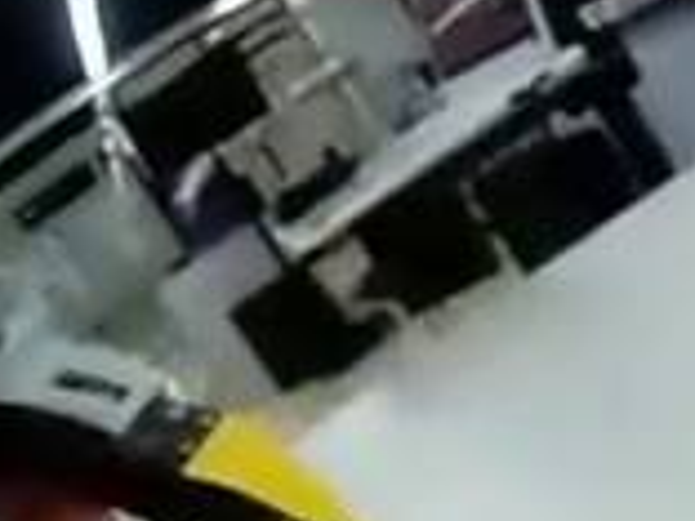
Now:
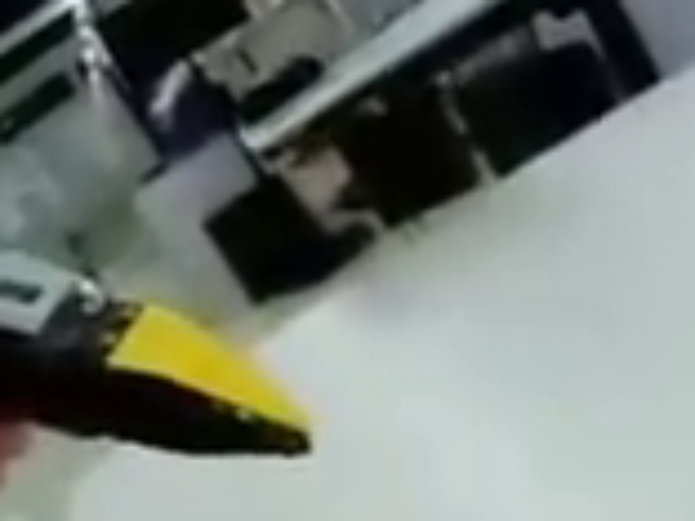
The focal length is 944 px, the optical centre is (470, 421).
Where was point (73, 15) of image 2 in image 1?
[94, 105]
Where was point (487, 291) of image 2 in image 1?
[513, 381]
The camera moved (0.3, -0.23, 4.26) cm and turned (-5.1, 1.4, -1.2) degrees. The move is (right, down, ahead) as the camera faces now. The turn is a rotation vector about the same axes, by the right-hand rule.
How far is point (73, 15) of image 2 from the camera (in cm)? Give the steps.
Match in image 1: (94, 105)
Lens distortion: too large to triangulate
Estimated depth: about 401.9 cm
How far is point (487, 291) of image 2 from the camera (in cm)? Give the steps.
Match in image 1: (513, 381)
Lens distortion: small
Corrected for the turn = (513, 381) rotated by (5.1, -1.4, 1.2) degrees = (492, 297)
Shift in y = 297 - 291 = 6 px, too small to triangulate
Estimated depth: about 42.9 cm
